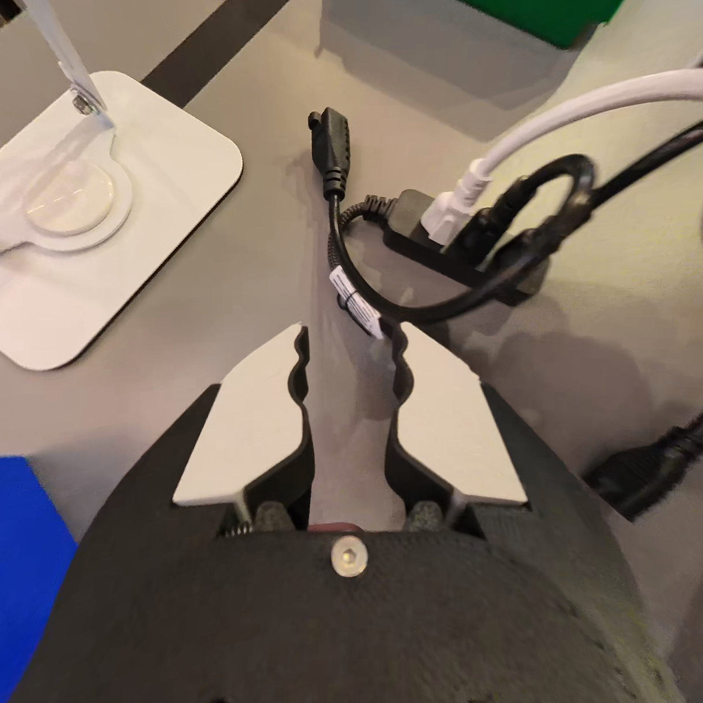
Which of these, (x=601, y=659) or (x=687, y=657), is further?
(x=687, y=657)

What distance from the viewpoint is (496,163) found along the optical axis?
0.15 metres

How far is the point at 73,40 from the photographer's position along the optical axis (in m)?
0.26

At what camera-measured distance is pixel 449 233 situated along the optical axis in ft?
0.65

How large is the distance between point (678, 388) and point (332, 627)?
299 mm

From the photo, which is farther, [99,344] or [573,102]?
[99,344]

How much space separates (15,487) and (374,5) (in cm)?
47.8

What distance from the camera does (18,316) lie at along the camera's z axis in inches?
8.24

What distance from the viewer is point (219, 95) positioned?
0.26 metres

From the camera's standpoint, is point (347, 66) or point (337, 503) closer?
point (337, 503)

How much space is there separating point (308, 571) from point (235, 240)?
0.771 feet

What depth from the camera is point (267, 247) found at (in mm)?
229

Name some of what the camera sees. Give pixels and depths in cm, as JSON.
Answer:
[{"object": "green box", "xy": [532, 19], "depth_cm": 26.8}, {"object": "grey table", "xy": [190, 304], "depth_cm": 21.9}]

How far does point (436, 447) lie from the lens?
72 millimetres

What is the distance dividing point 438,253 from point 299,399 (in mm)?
161

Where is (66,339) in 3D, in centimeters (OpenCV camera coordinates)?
(-20.0, -0.9, 20.7)

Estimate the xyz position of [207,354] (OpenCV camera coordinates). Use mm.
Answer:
(-104, 2, 212)

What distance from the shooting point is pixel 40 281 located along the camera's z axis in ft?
0.70
